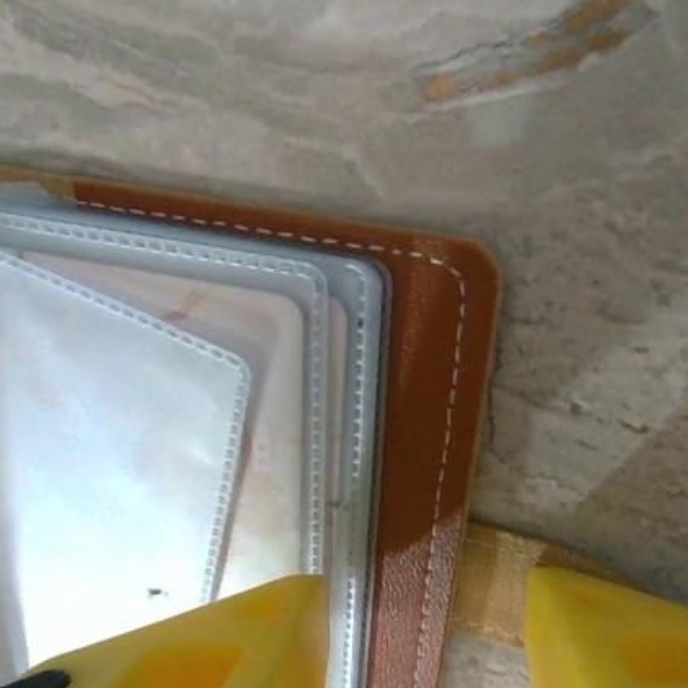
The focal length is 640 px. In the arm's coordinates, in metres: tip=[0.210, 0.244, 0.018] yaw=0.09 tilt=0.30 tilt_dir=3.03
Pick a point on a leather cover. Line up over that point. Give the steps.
Leather cover: pixel (444, 277)
Where the gripper would land: (432, 587)
Error right in the image ≈ 0.001 m
Error up in the image ≈ 0.048 m
Image right, in the arm's axes = (cos(yaw), sin(yaw)) = (cos(0.09), sin(0.09)) = (0.996, 0.090)
Image up, in the arm's axes = (-sin(yaw), cos(yaw)) = (-0.090, 0.996)
Move = error right × image right + error up × image up = 0.001 × (0.996, 0.090) + 0.048 × (-0.090, 0.996) = (-0.003, 0.048) m
Target = tip + move = (0.210, 0.244) + (-0.003, 0.048) = (0.207, 0.292) m
Length of the move = √((-0.003)² + 0.048²) = 0.048 m
Already lined up (within 0.02 m)? 0.048 ≥ 0.02, so no
